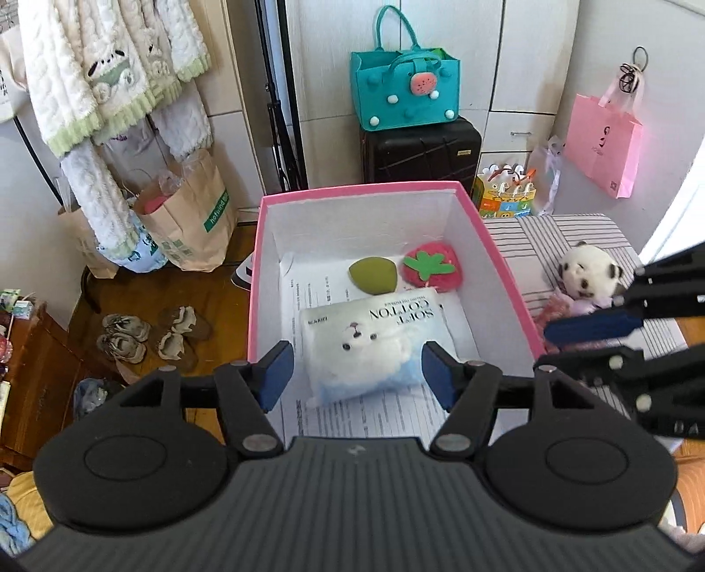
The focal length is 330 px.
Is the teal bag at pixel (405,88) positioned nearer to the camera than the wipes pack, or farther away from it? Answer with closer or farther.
farther

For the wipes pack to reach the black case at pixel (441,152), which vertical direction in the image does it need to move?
up

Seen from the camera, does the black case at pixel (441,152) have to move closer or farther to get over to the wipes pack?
closer

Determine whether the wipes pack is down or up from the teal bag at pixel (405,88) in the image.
down

